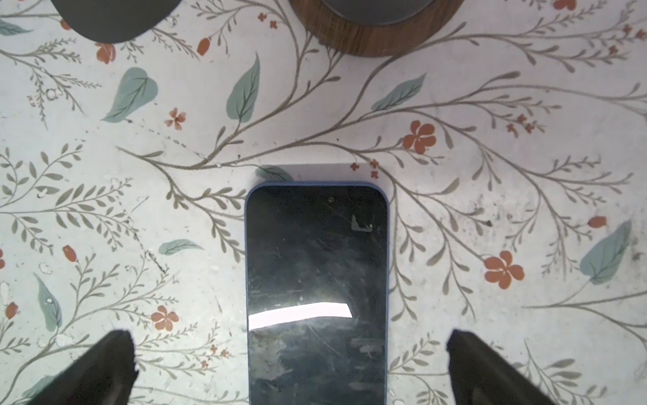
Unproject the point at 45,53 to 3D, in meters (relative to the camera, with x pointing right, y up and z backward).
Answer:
(-0.149, 0.074, -0.156)

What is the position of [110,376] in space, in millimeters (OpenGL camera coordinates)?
(-53, -40, -82)

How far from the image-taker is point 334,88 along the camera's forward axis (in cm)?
16.4

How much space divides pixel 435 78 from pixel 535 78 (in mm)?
48

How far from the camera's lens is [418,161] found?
17.2cm

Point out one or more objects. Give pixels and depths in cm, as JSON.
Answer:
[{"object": "flat phone", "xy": [317, 320], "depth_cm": 17.6}]

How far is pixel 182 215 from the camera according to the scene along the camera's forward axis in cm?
17.2

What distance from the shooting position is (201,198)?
6.73 inches

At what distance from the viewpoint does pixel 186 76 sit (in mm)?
160

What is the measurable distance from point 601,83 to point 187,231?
0.218m

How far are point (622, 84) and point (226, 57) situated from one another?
193 millimetres

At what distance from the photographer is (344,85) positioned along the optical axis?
16.4 cm

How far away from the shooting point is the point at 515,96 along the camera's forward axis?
167 mm

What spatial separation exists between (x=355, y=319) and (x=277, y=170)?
0.266 feet

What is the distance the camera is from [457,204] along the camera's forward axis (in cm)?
17.7

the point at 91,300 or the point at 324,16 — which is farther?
the point at 91,300

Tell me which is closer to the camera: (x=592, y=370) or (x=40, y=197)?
(x=40, y=197)

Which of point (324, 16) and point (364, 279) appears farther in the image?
point (364, 279)
